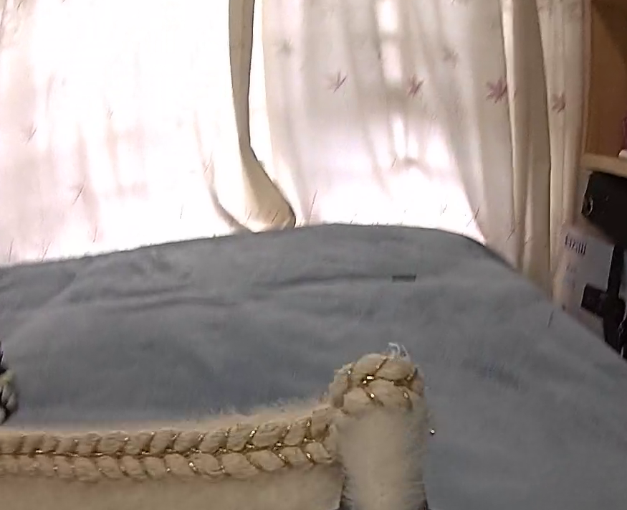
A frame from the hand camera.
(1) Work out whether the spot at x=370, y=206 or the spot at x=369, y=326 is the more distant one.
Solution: spot at x=370, y=206
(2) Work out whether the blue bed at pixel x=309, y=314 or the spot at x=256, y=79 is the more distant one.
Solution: spot at x=256, y=79
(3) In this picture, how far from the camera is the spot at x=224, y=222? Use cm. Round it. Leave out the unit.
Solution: 116
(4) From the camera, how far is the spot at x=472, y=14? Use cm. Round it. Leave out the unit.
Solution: 96
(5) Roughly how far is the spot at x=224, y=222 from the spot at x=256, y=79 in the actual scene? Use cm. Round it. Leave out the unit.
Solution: 38
